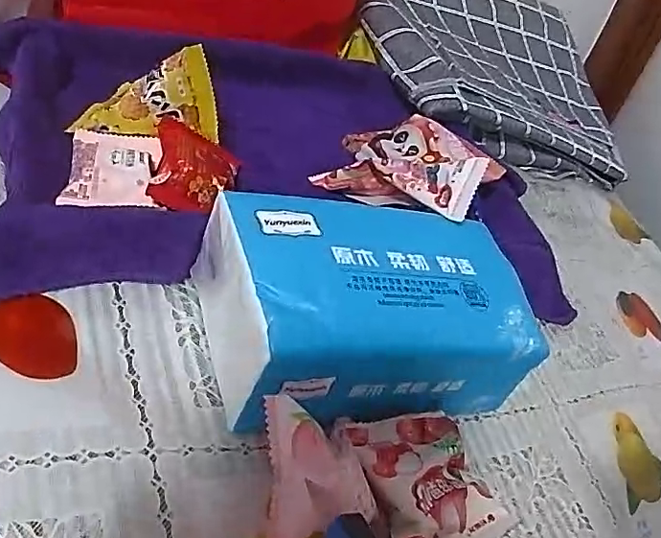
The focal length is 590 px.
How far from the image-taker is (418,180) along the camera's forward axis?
0.339 meters

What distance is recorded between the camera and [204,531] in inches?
7.83

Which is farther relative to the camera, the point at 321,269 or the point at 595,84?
the point at 595,84

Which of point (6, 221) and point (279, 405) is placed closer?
point (279, 405)

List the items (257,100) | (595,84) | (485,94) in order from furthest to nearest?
1. (595,84)
2. (485,94)
3. (257,100)

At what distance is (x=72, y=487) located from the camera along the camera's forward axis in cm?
18.8

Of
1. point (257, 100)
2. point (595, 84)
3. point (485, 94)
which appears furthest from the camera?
point (595, 84)

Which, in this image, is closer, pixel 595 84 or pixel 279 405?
pixel 279 405

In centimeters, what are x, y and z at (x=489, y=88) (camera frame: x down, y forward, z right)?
(-16.1, 50.0, 14.8)

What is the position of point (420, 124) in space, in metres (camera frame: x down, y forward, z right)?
(-0.100, 0.400, 0.066)

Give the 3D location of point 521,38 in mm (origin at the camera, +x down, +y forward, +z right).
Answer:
(-266, 624, 234)

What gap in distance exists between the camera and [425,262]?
26.9cm

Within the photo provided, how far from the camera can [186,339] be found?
0.259 m

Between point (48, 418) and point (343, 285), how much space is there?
128 millimetres

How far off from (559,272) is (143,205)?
328 mm

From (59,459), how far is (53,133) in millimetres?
193

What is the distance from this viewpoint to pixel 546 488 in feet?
0.949

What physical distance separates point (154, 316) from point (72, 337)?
0.040 metres

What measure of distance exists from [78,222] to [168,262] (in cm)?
4.8

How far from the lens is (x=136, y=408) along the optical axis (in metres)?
0.223

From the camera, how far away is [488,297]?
10.73 inches

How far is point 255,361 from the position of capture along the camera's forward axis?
0.702 ft

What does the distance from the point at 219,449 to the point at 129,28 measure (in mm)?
310
